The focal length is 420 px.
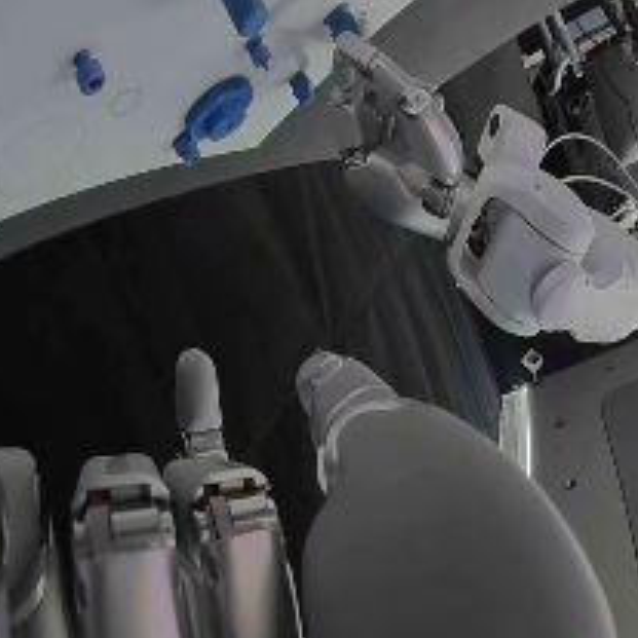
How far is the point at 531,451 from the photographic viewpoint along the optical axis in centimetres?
228.8

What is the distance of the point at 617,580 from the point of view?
128.8 centimetres

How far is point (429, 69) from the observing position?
0.639 metres

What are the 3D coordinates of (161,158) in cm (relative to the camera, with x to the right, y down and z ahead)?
(-13.6, -11.6, 34.4)

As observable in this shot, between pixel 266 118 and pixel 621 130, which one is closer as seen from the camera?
pixel 266 118

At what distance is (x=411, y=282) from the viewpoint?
1.996 m

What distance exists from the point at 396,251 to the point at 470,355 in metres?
1.032

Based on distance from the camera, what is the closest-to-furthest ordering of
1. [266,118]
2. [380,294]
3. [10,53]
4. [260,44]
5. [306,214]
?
[10,53] < [260,44] < [266,118] < [306,214] < [380,294]

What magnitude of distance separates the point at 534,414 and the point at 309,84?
2709 mm

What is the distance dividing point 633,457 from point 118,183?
7.766 feet

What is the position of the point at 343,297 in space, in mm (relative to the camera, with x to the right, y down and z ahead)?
(77, -54, 1281)

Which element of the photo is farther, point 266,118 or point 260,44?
point 266,118

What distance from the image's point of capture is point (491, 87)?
132.6cm

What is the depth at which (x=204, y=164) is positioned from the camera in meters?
0.445

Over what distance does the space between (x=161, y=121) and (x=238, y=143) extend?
161 mm

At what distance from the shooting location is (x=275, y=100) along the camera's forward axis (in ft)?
1.313

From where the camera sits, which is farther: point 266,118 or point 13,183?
point 266,118

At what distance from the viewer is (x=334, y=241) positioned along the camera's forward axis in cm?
131.4

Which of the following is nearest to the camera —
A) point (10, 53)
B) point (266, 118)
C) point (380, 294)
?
point (10, 53)

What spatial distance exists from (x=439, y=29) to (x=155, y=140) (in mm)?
375

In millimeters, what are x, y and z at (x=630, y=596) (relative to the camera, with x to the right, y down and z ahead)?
(1259, 822, 1203)

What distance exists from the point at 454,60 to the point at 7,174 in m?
0.670

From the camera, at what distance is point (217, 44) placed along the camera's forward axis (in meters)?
0.247
